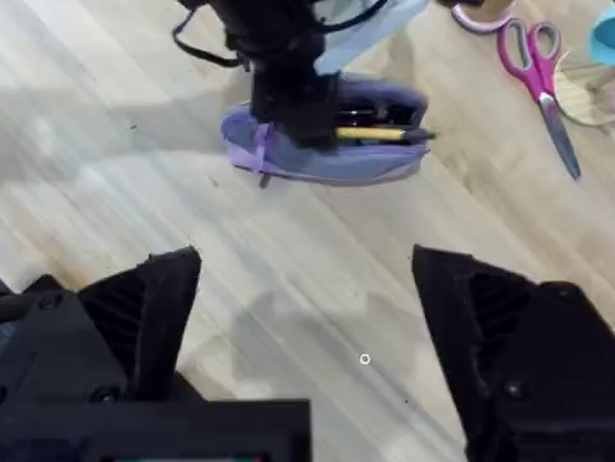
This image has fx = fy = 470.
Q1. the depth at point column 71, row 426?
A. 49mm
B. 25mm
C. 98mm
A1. C. 98mm

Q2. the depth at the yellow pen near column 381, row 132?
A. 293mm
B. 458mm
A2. B. 458mm

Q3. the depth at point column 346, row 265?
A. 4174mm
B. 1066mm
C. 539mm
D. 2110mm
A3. C. 539mm

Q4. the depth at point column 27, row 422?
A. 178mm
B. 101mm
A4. B. 101mm

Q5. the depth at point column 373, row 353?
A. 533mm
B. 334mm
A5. A. 533mm

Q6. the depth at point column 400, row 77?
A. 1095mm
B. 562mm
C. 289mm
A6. B. 562mm

